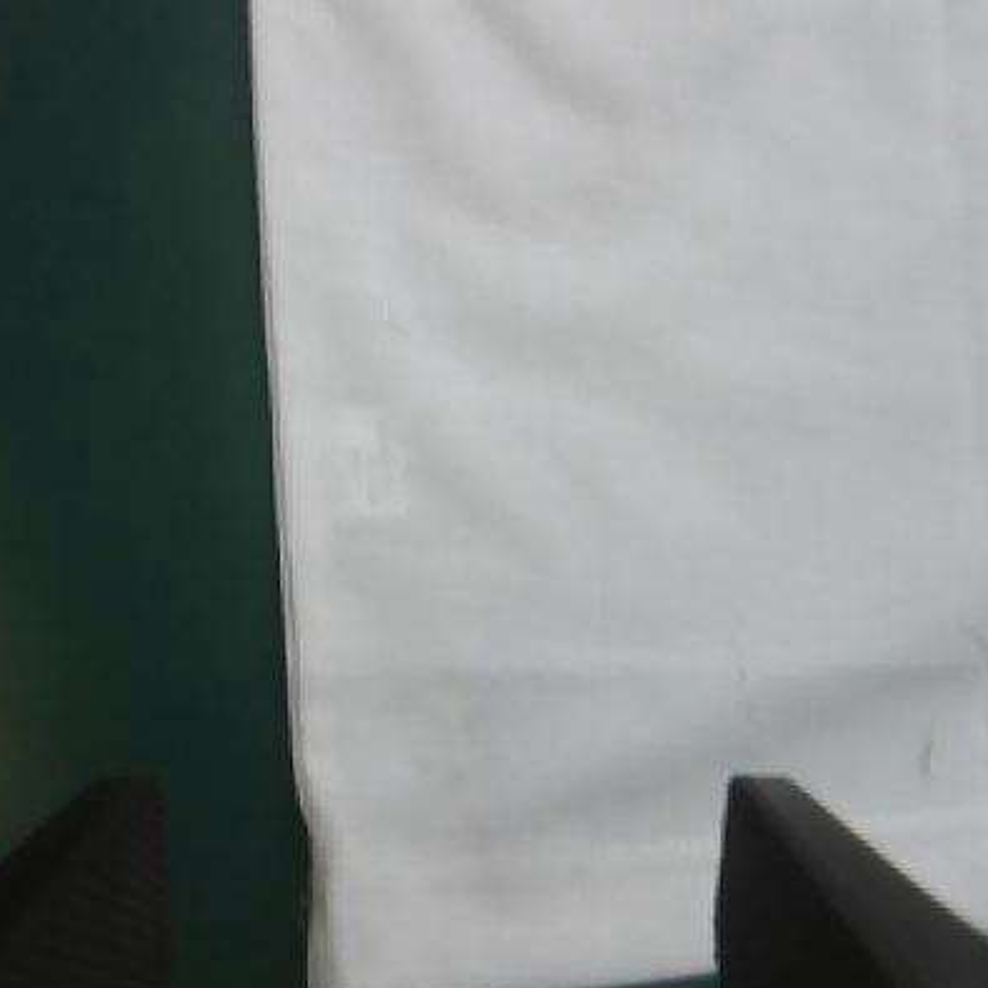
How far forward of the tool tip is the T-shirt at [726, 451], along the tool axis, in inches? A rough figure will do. 4 inches
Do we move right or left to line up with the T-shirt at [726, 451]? Right
